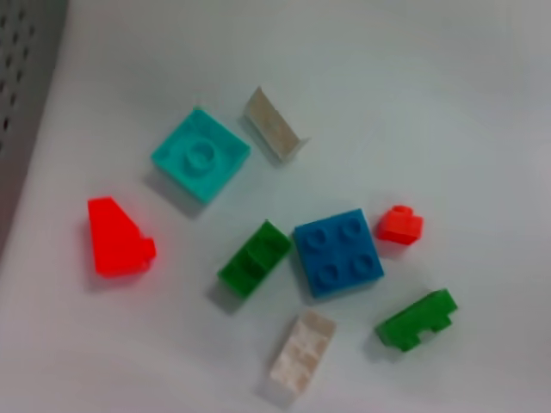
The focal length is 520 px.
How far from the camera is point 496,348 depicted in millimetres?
226

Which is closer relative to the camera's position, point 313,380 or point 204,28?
point 313,380

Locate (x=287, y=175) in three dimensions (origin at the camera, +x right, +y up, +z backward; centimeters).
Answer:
(0.9, 1.6, -24.1)

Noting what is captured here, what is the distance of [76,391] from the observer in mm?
214

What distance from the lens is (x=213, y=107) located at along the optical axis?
247 millimetres

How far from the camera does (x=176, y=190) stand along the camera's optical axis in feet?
0.777

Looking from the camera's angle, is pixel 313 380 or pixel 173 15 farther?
pixel 173 15

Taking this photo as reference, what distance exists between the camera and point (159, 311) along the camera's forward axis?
22.4 centimetres

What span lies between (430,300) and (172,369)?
110mm

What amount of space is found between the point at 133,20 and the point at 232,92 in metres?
0.060

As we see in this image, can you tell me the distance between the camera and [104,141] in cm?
24.0

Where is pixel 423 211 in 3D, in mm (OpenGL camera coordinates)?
(70, -1, -240)

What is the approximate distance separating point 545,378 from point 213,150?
0.173 m

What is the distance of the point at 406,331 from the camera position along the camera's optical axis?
21.4cm

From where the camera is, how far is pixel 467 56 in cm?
26.0

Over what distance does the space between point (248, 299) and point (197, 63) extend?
115 millimetres

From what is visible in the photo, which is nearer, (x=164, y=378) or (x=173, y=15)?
(x=164, y=378)

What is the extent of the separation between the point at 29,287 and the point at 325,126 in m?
0.148

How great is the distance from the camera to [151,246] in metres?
0.221

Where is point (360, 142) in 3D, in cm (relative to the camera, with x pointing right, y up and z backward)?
(4.3, 3.2, -24.7)

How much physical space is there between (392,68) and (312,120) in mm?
48
